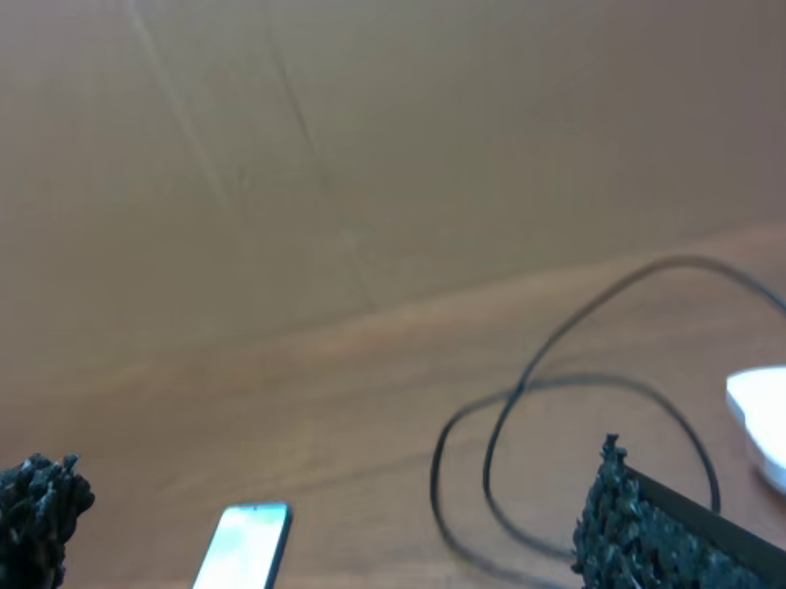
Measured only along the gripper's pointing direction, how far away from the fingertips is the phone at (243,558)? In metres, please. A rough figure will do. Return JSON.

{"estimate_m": 0.25}

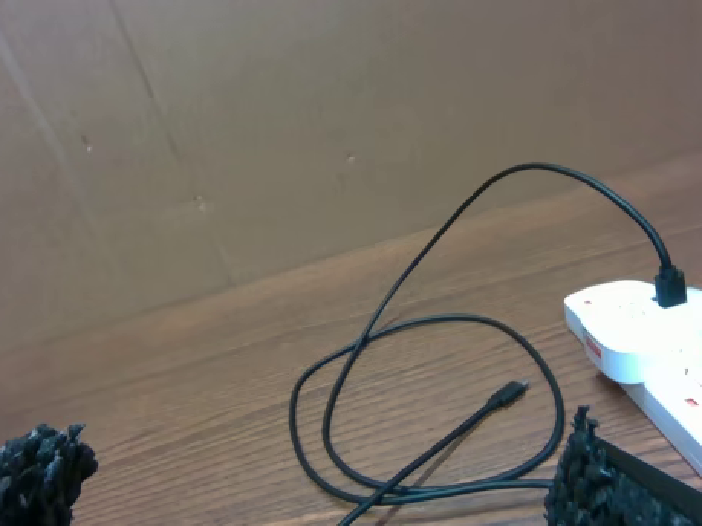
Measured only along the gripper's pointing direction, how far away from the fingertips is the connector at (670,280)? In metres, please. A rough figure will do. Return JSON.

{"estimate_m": 0.18}

